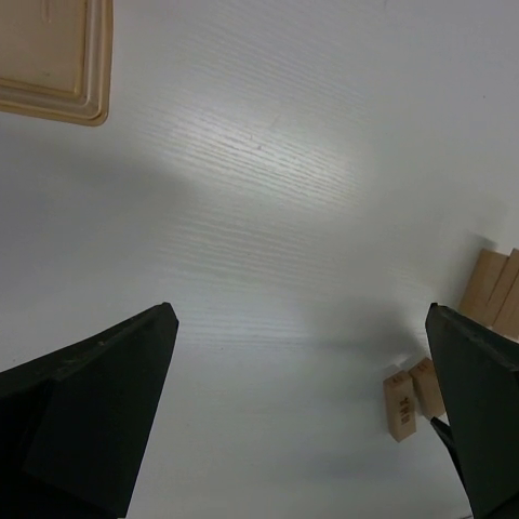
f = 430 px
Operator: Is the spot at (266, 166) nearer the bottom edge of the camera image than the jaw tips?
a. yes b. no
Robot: b.
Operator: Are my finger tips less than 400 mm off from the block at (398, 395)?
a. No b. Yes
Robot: b.
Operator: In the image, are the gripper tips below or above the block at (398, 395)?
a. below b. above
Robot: b.
